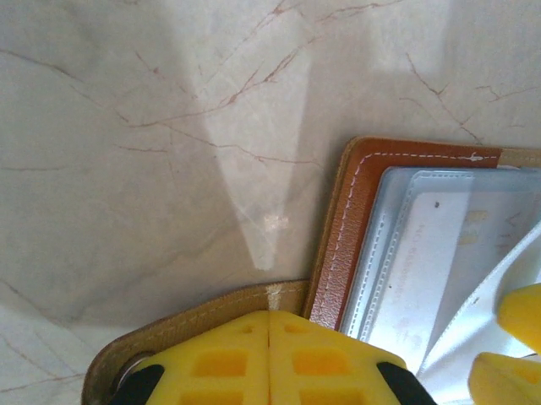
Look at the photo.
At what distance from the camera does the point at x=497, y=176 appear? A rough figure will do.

10 centimeters

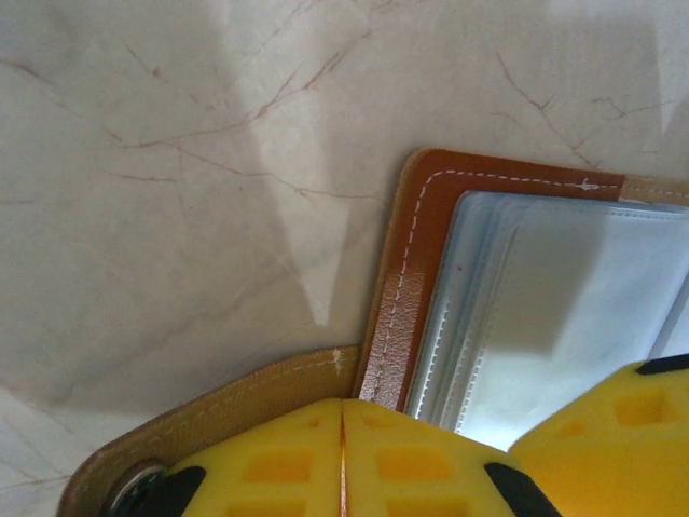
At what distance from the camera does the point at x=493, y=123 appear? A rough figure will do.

8 centimeters

